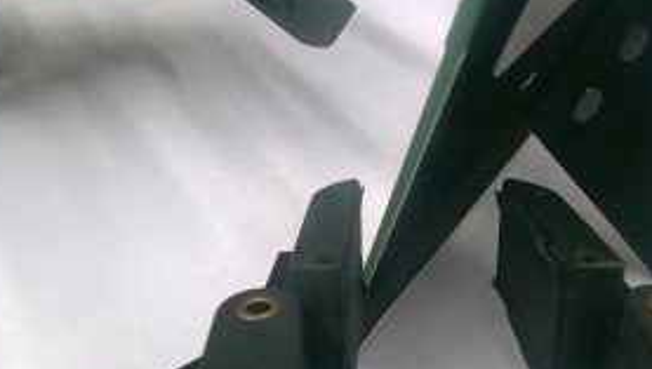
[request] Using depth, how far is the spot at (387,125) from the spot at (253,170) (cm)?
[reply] Around 6.4cm
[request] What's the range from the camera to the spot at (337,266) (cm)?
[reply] Around 7.3cm
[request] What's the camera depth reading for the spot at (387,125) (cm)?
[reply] Around 23.7cm
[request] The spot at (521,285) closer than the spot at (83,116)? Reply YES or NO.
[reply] YES
